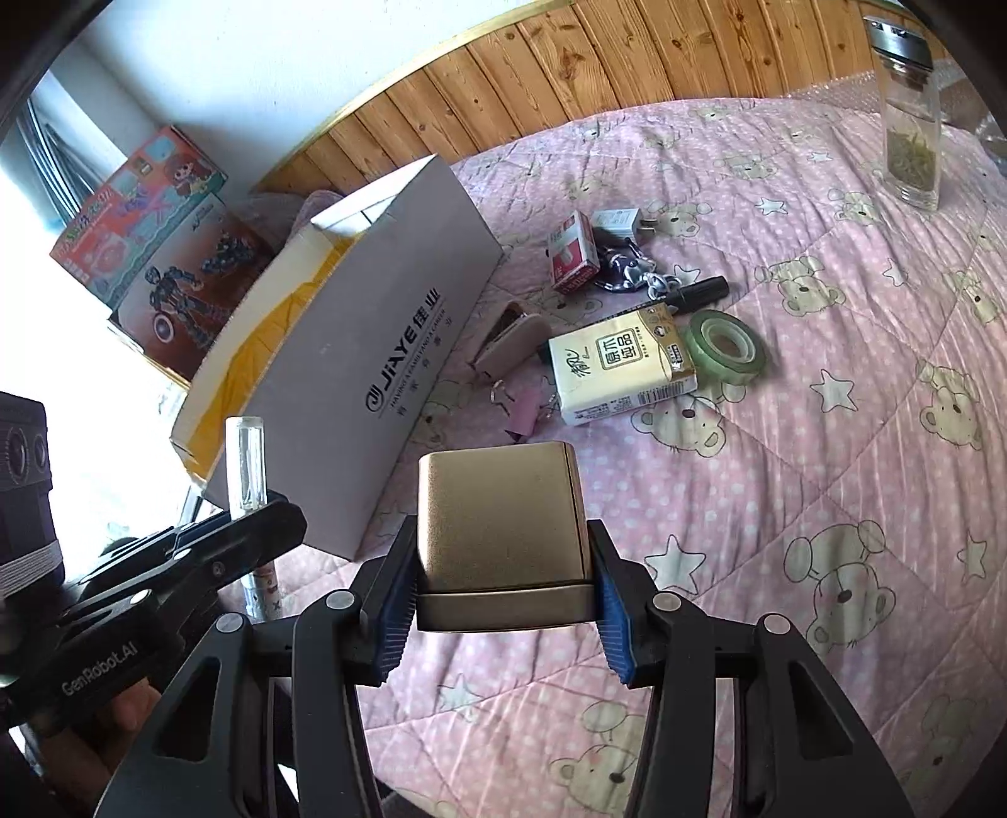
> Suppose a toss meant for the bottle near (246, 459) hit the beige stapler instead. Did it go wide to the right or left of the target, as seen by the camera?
right
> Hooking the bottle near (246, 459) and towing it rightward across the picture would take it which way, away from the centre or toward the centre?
toward the centre
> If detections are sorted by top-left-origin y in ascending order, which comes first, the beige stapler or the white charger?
the white charger
